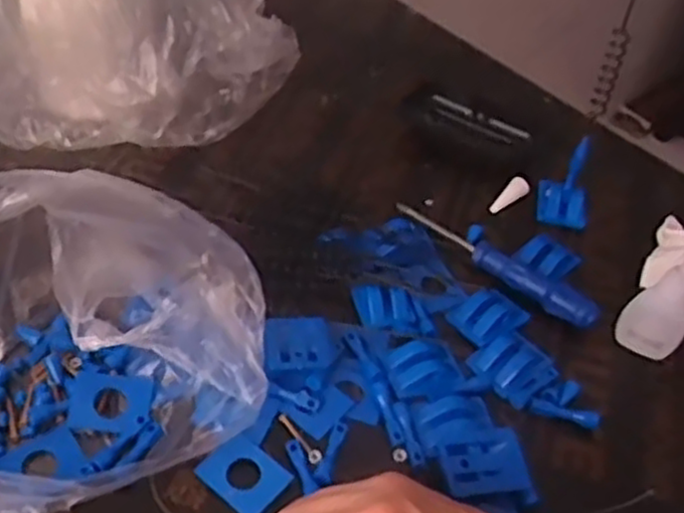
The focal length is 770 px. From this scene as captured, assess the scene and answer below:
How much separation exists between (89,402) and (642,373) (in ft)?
1.05

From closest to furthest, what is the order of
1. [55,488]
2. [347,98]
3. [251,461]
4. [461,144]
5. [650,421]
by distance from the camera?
[55,488]
[251,461]
[650,421]
[461,144]
[347,98]

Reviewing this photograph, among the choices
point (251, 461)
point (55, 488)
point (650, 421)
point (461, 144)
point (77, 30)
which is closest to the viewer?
point (55, 488)

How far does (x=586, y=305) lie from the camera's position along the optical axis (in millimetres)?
473

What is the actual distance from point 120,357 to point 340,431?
0.13 meters

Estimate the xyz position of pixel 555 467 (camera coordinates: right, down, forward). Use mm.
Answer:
(114, 112, 406)

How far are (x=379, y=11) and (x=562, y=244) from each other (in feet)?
1.12

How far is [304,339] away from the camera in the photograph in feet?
1.43

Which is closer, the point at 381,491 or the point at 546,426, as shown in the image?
the point at 381,491

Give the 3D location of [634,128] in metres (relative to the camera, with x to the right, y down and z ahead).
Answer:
(0.721, -0.315, 1.932)

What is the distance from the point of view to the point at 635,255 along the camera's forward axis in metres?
0.54

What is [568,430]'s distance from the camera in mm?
427

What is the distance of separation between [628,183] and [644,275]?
0.339 ft

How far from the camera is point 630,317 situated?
462 mm

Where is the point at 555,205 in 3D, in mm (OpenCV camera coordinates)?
(153, -36, 555)

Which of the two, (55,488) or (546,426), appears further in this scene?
(546,426)

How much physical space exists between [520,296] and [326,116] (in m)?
0.23

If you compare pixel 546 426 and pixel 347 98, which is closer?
pixel 546 426

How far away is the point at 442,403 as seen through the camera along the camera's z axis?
41.9 centimetres

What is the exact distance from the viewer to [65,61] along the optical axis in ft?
1.68

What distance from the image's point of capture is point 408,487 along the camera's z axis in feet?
1.00

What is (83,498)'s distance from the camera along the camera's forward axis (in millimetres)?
361

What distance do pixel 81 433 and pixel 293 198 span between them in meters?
0.22
